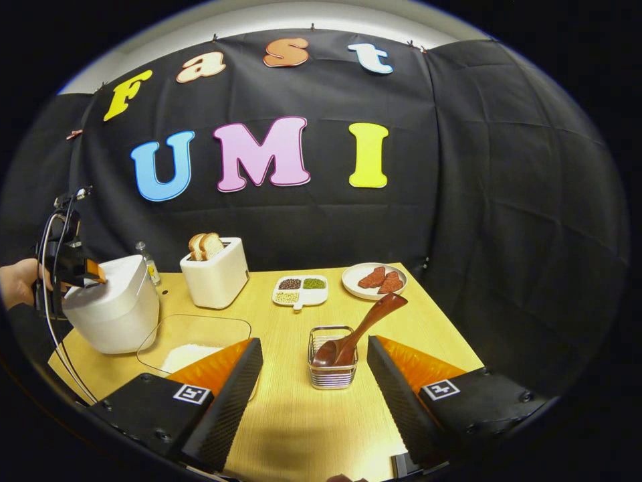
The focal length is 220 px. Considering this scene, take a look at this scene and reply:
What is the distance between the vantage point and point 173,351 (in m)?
0.34

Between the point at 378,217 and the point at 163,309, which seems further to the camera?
the point at 378,217

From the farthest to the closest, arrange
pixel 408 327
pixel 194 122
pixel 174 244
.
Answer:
pixel 174 244 > pixel 194 122 > pixel 408 327

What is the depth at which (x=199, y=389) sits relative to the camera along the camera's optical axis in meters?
0.06

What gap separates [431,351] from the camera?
1.119 ft

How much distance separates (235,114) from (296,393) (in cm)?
96.4

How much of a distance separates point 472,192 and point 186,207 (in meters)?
1.16

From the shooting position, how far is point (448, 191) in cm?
82.4

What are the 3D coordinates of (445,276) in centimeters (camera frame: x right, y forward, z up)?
(58.2, 87.0, -18.5)

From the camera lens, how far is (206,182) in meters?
0.71

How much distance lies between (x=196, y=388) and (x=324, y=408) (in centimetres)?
29.9

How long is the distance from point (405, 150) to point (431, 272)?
2.175 feet

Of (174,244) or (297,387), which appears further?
(174,244)

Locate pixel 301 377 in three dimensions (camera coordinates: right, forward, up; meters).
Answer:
(-0.032, 0.316, -0.281)

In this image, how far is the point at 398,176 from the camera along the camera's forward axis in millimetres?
826

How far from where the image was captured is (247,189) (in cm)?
74.7

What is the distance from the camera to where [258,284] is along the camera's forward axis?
2.203 ft

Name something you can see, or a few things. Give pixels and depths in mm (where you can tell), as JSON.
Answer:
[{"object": "cooker", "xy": [114, 311]}, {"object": "wooden table", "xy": [284, 415]}, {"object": "small bottle", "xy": [148, 262]}, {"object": "wire chopstick holder", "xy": [332, 373]}, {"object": "wooden spoon", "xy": [361, 328], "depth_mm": 282}, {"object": "white toaster", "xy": [215, 272], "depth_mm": 500}]
